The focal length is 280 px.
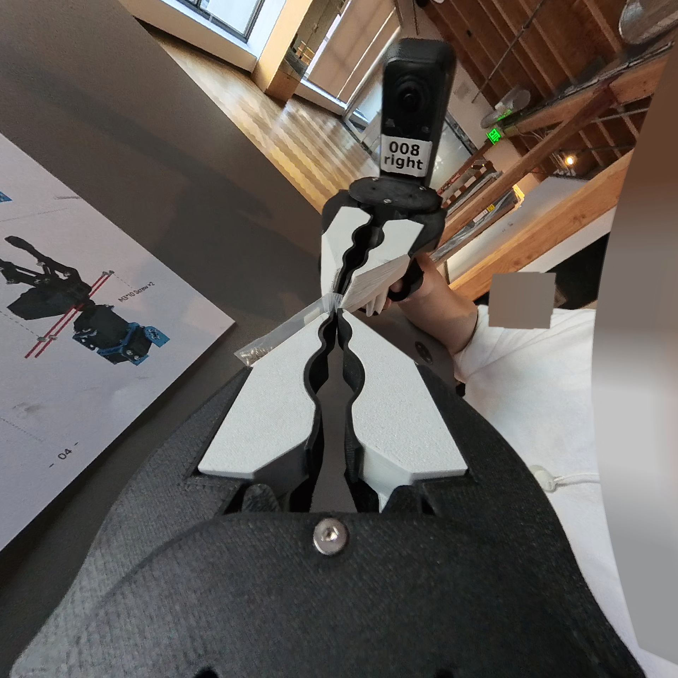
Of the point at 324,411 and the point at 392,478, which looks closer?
the point at 392,478

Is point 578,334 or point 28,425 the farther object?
point 578,334

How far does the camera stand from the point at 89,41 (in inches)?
9.85

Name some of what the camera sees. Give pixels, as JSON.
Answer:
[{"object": "small clear plastic bag", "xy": [290, 326]}]

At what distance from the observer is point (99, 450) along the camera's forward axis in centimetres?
10.9

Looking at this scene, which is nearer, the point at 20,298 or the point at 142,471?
the point at 142,471

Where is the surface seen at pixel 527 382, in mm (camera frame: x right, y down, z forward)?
(196, 46, 296)

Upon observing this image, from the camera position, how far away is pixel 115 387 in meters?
0.123

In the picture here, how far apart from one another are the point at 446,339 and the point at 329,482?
1.020 feet

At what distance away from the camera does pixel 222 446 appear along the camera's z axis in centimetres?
7.0

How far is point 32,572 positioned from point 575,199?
8.238 feet

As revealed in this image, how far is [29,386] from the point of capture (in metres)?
0.105

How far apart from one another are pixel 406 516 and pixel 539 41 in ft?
22.440

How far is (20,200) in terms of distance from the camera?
13.9 centimetres

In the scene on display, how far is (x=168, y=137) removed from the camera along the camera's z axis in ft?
0.826

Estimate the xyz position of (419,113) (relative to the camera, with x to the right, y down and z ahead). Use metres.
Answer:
(0.055, -0.155, 0.195)

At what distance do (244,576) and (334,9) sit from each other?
23.675 feet

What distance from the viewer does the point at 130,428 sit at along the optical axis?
0.119m
